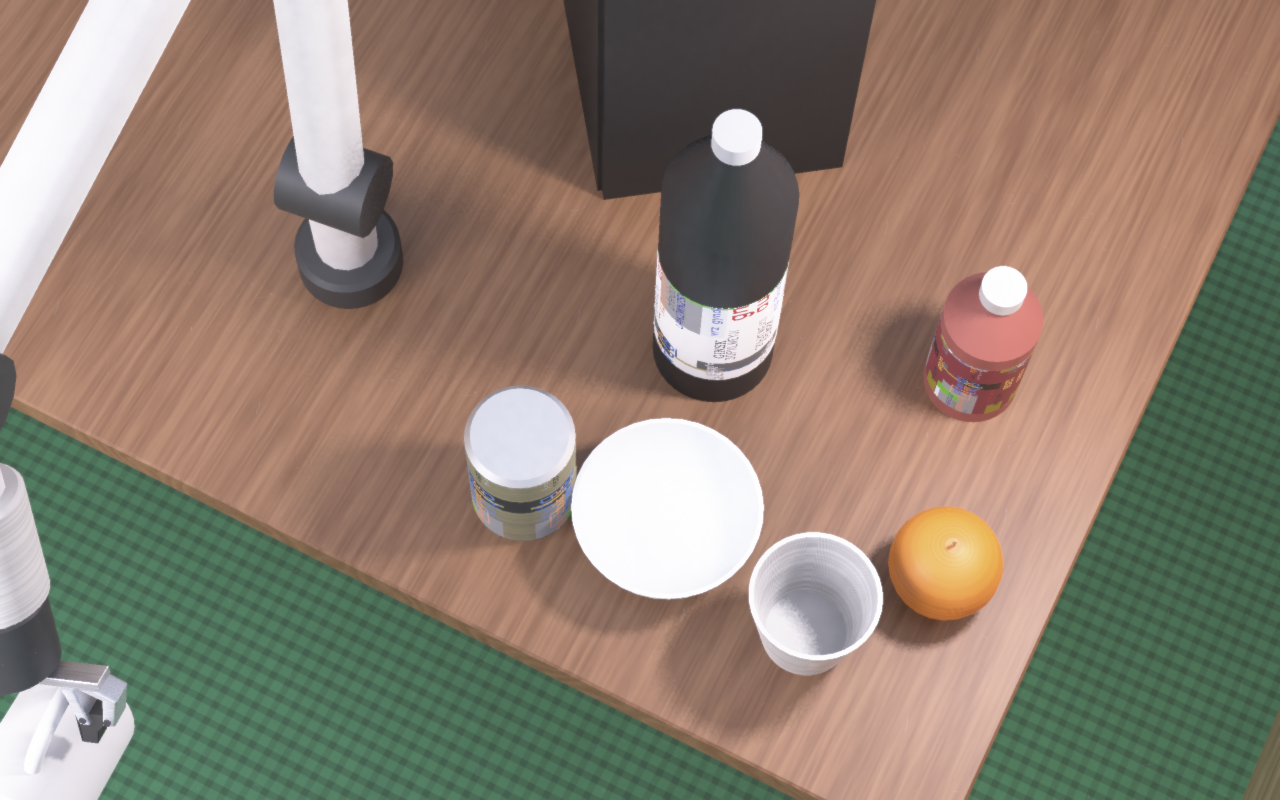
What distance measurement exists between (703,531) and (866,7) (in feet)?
1.240

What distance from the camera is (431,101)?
1742 mm

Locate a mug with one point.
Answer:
(55, 749)

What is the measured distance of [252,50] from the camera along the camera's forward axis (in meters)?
1.757

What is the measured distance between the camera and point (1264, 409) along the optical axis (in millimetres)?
2339

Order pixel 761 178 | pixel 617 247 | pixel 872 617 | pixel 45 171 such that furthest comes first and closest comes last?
pixel 617 247 > pixel 872 617 > pixel 761 178 > pixel 45 171

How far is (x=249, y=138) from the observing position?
172.6 cm

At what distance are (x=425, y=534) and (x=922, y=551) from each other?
0.347 meters

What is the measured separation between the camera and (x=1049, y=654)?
223.1cm

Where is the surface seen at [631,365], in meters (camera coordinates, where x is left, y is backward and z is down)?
(0.006, -1.657, -0.025)

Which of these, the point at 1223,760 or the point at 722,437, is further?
the point at 1223,760

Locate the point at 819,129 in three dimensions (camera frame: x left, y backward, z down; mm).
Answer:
(-131, -1666, -197)

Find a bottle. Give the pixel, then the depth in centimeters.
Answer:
(982,345), 154.3 centimeters

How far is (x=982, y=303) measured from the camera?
1.527 meters

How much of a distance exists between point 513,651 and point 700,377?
0.761ft

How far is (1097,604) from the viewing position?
2.252 meters

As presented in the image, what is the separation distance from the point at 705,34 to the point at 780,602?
392 millimetres

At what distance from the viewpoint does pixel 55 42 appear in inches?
69.15

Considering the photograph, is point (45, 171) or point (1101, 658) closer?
point (45, 171)
